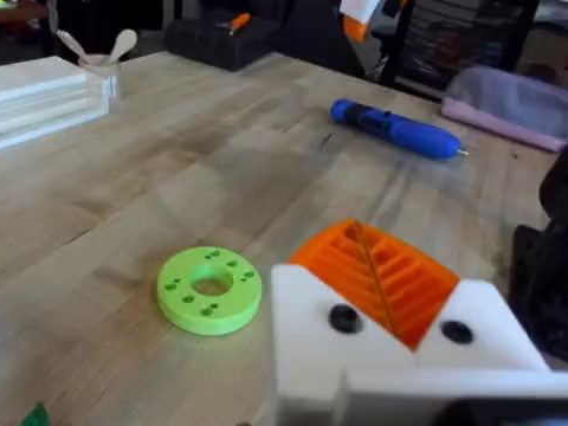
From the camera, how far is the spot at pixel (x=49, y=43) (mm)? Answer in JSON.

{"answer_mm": 2400}

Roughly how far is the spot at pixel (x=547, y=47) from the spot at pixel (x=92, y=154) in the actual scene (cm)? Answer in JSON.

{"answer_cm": 180.1}

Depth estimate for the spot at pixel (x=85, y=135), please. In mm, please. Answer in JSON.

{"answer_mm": 561}

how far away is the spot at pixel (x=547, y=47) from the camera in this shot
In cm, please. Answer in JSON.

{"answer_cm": 172.2}

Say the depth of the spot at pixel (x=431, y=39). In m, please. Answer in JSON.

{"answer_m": 1.745}

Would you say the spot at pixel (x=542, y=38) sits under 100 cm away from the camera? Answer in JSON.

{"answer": false}

